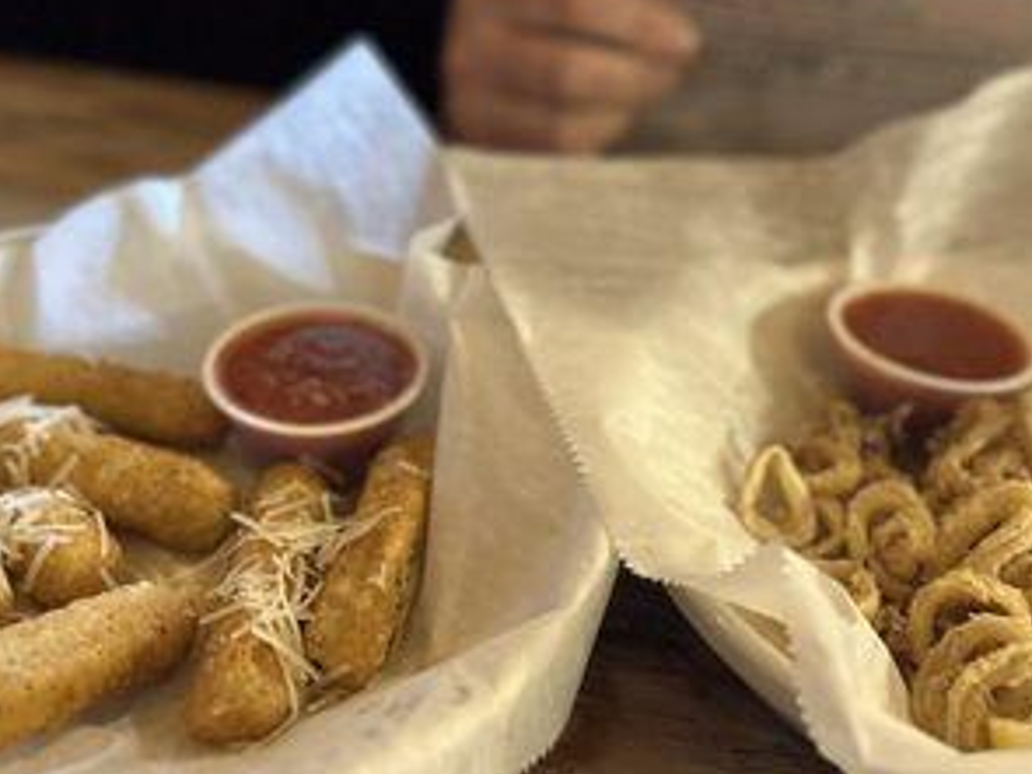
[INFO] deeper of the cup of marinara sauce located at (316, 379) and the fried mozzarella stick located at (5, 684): the cup of marinara sauce
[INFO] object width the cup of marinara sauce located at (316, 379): 61 millimetres
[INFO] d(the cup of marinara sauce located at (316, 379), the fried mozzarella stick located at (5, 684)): 139 millimetres
